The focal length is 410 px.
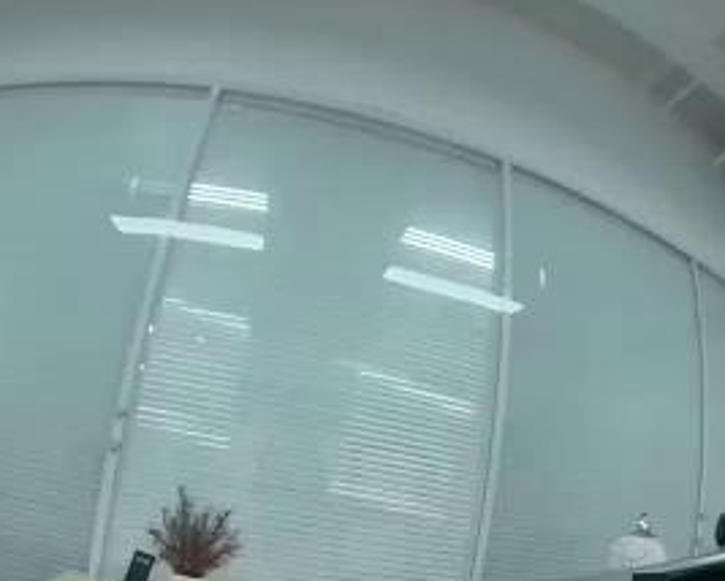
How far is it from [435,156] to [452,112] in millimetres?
251

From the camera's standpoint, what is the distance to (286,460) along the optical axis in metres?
1.002

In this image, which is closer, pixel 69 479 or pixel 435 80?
pixel 69 479

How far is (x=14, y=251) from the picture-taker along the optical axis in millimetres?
1074

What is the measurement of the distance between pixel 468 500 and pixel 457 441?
180mm

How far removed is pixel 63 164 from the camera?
1.243m

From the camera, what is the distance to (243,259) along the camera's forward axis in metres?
1.229

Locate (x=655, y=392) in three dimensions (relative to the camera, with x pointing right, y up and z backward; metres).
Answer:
(1.151, -0.308, -1.447)

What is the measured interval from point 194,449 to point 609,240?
68.49 inches

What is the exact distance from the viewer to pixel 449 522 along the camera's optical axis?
1.032 m

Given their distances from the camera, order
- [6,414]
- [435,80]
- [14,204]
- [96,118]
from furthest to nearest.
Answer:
[435,80] > [96,118] > [14,204] > [6,414]

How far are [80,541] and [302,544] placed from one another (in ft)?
2.028

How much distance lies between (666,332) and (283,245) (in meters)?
1.546

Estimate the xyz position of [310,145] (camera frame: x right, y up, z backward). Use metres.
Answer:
(-0.166, 0.506, -1.478)

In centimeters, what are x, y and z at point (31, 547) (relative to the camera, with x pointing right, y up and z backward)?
(-89.0, -61.7, -71.9)

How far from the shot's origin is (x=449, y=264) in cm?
139.5

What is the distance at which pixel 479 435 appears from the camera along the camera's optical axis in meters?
1.167

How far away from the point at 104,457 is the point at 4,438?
32.1 cm

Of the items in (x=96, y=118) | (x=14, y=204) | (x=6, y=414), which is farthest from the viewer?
(x=96, y=118)

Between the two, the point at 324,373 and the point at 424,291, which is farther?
the point at 424,291

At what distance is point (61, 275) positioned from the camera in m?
1.074

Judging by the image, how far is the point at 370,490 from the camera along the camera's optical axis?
1019mm

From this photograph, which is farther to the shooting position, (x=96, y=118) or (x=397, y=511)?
(x=96, y=118)
